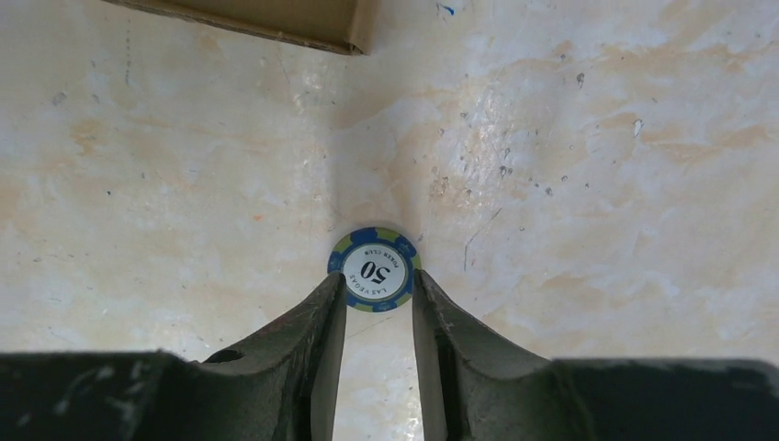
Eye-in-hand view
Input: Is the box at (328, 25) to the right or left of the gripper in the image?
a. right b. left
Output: b
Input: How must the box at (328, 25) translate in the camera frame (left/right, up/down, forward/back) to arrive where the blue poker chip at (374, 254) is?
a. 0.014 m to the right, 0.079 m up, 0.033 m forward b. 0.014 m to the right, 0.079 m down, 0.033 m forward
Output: b
